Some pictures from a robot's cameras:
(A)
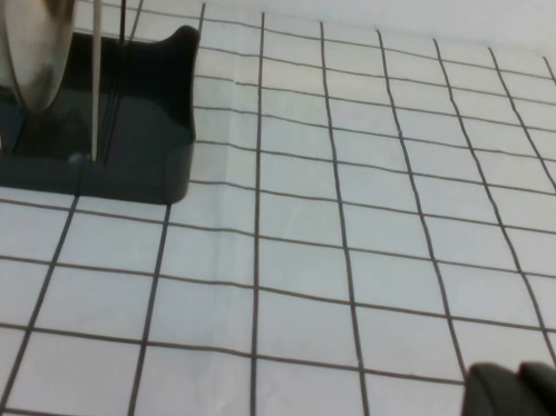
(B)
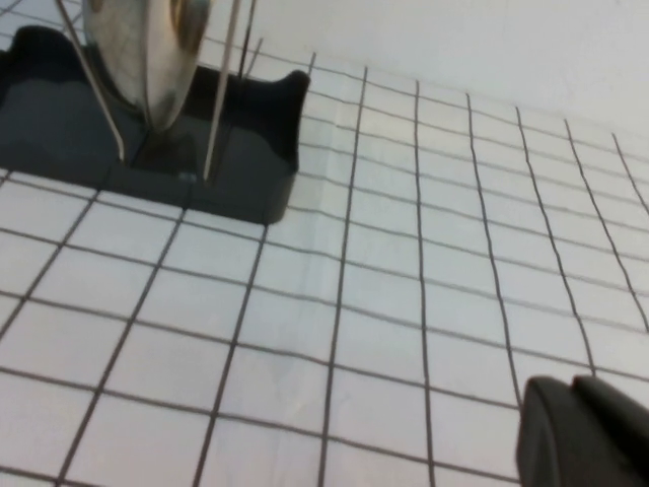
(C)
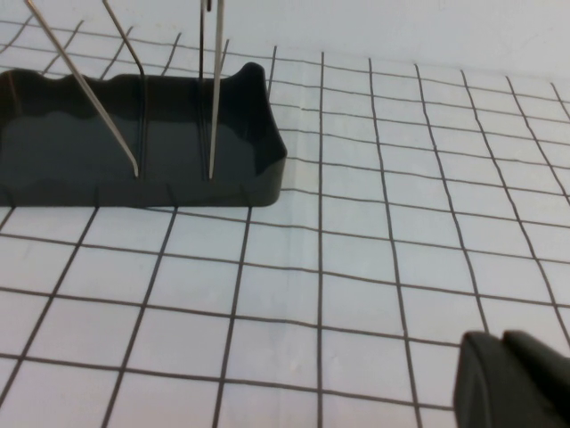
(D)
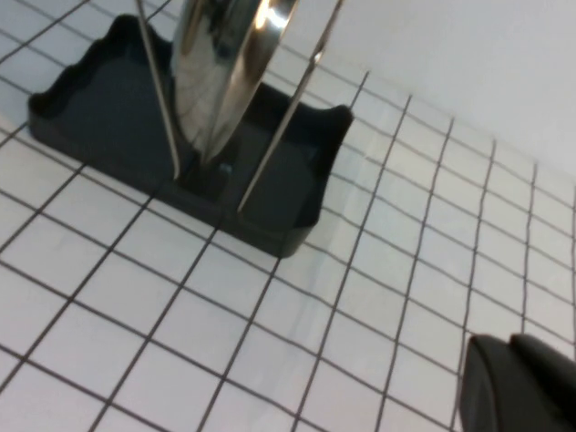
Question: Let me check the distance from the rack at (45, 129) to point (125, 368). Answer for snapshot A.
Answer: Straight line: 0.176 metres.

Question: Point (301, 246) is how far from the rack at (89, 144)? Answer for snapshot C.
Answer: Looks like 0.181 metres.

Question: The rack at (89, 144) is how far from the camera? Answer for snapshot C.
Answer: Looks like 0.403 metres.

